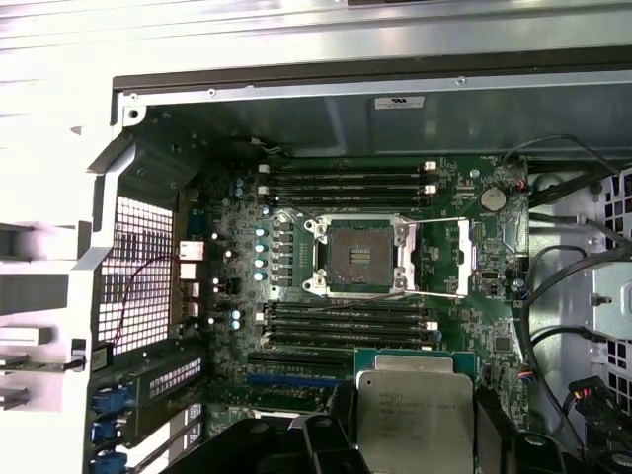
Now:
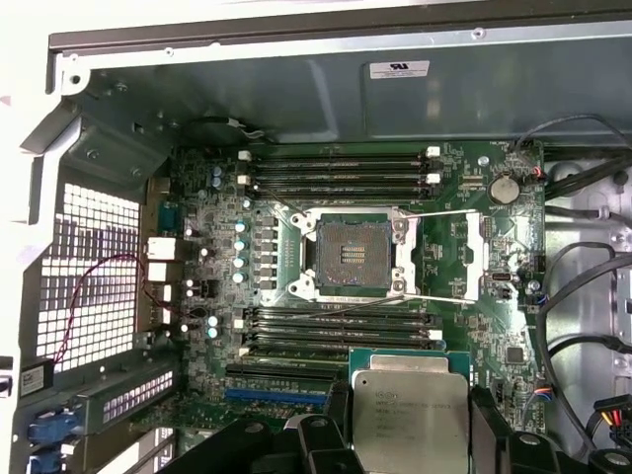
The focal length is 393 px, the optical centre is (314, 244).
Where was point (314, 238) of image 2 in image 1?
[325, 241]
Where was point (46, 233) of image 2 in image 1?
[108, 239]
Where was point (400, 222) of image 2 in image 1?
[401, 227]
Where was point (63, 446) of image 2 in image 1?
[118, 416]
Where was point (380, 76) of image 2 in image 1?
[384, 107]
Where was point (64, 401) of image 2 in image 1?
[118, 379]
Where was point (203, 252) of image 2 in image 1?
[228, 253]
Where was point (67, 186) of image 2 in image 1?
[119, 198]
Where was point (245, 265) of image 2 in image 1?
[264, 265]
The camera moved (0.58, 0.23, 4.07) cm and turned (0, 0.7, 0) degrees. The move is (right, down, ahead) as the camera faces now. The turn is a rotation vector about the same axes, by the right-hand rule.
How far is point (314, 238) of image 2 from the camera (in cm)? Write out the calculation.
In image 1: (325, 241)
Lens distortion: small
Corrected for the turn = (325, 241) rotated by (0, -0.7, 0) degrees = (320, 241)
Shift in x = 320 − 314 = 6 px, too small to triangulate
Estimated depth ≈ 29.9 cm
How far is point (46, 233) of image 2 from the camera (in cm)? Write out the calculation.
In image 1: (108, 239)
Lens distortion: small
Corrected for the turn = (108, 239) rotated by (0, -0.7, 0) degrees = (102, 239)
Shift in x = 102 − 46 = 56 px
Pixels from centre = 102 − 314 = -212 px
Depth = (focal length × move right − pixels from centre × move ahead) / shift = (393 × 0.58 − (-212) × 4.07) / 56 = (227.94 − (-862.84)) / 56 = 1090.78 / 56 = 19.5 cm
